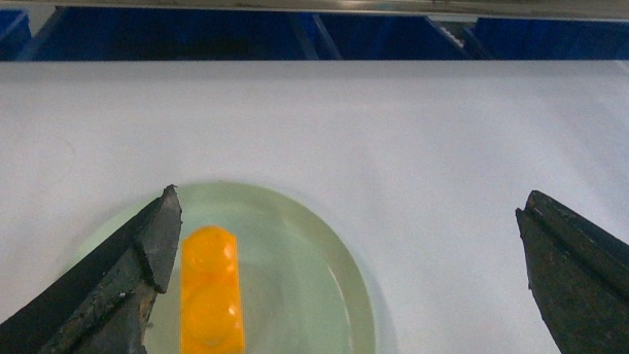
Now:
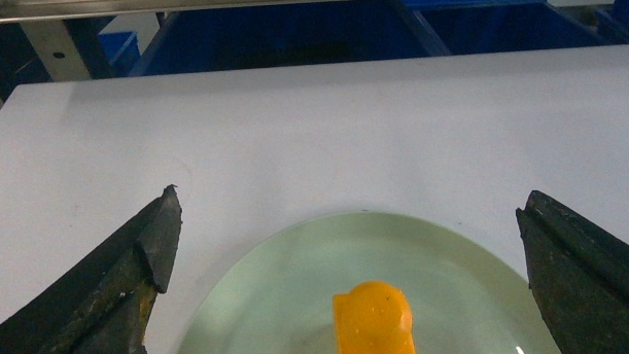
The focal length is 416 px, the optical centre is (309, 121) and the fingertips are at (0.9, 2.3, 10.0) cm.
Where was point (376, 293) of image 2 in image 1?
[209, 232]
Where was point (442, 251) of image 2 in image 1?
[278, 212]
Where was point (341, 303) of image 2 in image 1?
[185, 242]
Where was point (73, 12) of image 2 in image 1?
out of view
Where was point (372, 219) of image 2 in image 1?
[224, 188]
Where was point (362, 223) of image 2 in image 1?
[217, 191]
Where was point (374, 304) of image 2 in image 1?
[207, 239]
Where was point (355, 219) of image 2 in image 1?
[211, 188]
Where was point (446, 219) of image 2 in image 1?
[289, 190]
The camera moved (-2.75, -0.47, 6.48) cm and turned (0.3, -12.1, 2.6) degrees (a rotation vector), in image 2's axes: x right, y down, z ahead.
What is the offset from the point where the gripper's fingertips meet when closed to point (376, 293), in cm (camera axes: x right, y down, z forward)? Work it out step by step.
In image 1: (209, 232)
Lens distortion: small
With the camera's turn undone = (209, 232) rotated by (-0.3, 12.1, -2.6) degrees = (304, 234)
Parallax in x = 304 - 376 = -72 px
Pixels from centre = 304 - 309 = -5 px
Depth = (focal length * move right - pixels from centre * move ahead) / parallax = (416 * (-2.75) - (-5) * 6.48) / (-72) = (-1144 - (-32.4)) / (-72) = -1111.6 / (-72) = 15.4 cm
Right of the camera = (x - centre x) * depth / focal length = (376 - 309) * 15.4 / 416 = 2.5 cm
Down from the camera = (y - centre y) * depth / focal length = (293 - 121) * 15.4 / 416 = 6.4 cm
From the fingertips = (right, down, depth) - fingertips = (2.5, 6.4, 15.4) - (0.9, 2.3, 10.0) = (1.6, 4.1, 5.4) cm
Would the fingertips close on that exact spot? no
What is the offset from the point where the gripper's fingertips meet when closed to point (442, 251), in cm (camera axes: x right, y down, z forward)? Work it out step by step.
In image 1: (278, 212)
Lens distortion: small
With the camera's turn undone = (278, 212) rotated by (-0.3, 12.1, -2.6) degrees = (371, 214)
Parallax in x = 371 - 442 = -71 px
Pixels from centre = 371 - 309 = 62 px
Depth = (focal length * move right - pixels from centre * move ahead) / parallax = (416 * (-2.75) - 62 * 6.48) / (-71) = (-1144 - 401.76) / (-71) = -1545.76 / (-71) = 21.8 cm
Right of the camera = (x - centre x) * depth / focal length = (442 - 309) * 21.8 / 416 = 7.0 cm
Down from the camera = (y - centre y) * depth / focal length = (251 - 121) * 21.8 / 416 = 6.8 cm
From the fingertips = (right, down, depth) - fingertips = (7.0, 6.8, 21.8) - (0.9, 2.3, 10.0) = (6.1, 4.5, 11.8) cm
Would the fingertips close on that exact spot? no
